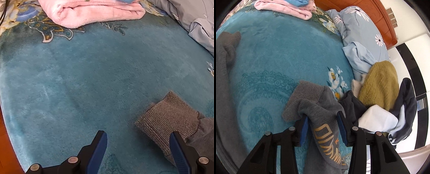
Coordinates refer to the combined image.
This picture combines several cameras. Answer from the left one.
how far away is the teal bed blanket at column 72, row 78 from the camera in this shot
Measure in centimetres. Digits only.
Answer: 18.7
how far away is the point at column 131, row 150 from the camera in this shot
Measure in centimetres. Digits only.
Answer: 14.6
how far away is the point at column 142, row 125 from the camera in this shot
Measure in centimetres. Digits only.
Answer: 14.0
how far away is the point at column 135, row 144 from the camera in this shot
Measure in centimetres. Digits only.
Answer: 15.2
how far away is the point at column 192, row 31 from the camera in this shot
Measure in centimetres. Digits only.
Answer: 44.2
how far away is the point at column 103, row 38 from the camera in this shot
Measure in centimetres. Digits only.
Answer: 26.2
